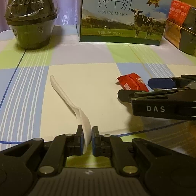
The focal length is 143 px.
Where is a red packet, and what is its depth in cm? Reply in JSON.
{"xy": [131, 82], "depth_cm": 23.3}
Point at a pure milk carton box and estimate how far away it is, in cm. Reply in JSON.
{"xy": [122, 11], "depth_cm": 32.6}
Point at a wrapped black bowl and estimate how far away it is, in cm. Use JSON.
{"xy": [32, 20], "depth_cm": 25.9}
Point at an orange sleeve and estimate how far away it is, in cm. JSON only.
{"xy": [173, 32], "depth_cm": 42.7}
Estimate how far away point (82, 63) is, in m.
0.296
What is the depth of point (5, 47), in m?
0.340
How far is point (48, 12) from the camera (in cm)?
27.2
